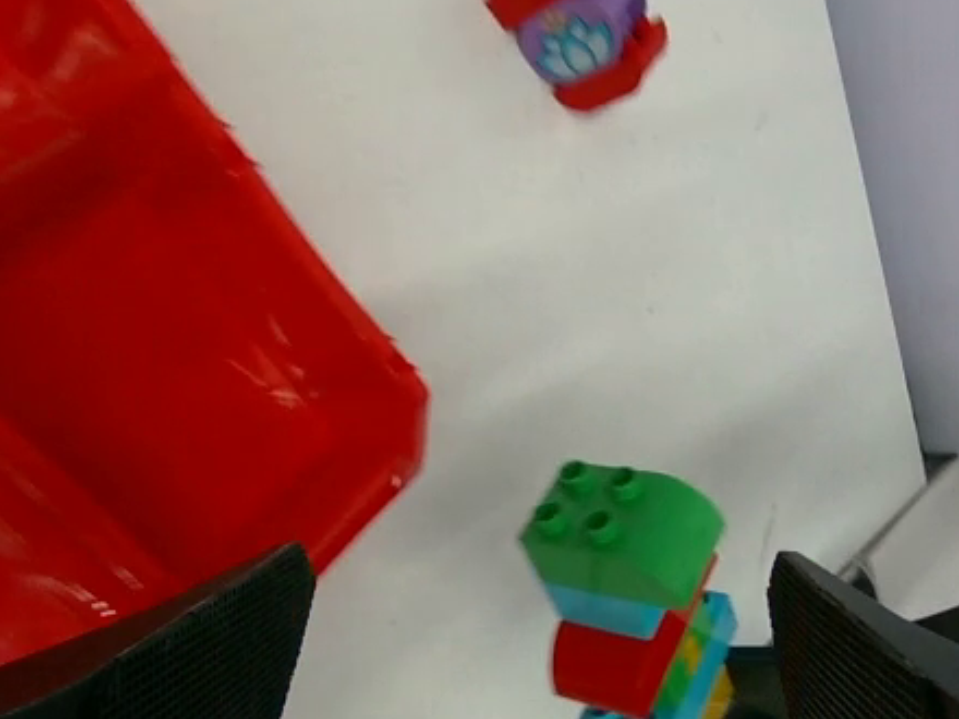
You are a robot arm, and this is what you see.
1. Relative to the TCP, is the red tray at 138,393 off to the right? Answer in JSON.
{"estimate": false}
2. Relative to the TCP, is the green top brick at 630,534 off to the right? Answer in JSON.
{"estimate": true}
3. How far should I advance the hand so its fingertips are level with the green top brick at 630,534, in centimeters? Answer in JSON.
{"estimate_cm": 4.8}
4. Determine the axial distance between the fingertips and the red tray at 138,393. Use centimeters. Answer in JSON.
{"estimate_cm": 13.9}
